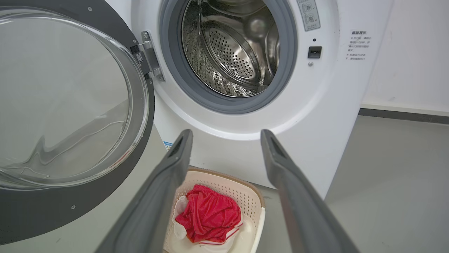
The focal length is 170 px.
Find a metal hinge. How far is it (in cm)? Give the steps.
Position in the image: (150, 69)
Opposite edges: (138, 61), (155, 55)
Apparent size = √((155 − 138)² + (61 − 55)²) = 18 px
Actual size ≈ 5.2 cm
Depth = focal length × actual size ÷ apparent size = 170 × 5.2 ÷ 18 = 49.1 cm
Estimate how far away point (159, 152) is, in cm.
89.9
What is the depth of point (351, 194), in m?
0.59
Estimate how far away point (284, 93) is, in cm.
40.7
